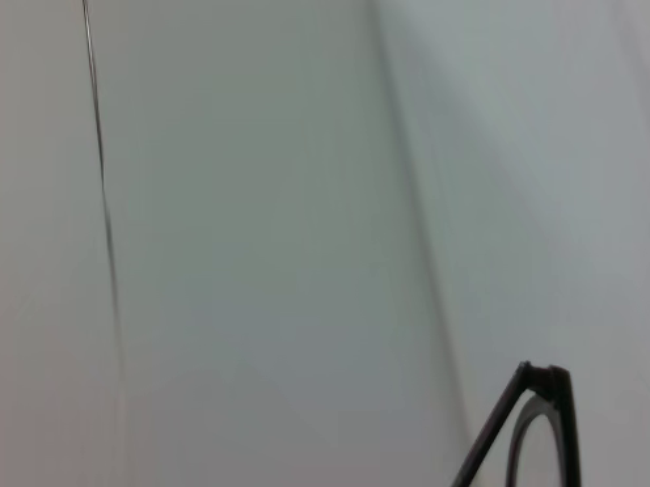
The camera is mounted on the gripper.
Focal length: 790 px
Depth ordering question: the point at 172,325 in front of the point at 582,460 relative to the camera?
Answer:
No.
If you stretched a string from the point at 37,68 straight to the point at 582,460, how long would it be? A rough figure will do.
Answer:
723 mm.
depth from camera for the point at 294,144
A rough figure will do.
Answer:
1001 mm.
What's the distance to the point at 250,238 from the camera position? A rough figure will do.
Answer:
947 mm.
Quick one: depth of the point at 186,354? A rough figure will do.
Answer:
887 mm.
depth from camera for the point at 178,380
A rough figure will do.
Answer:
877 mm.
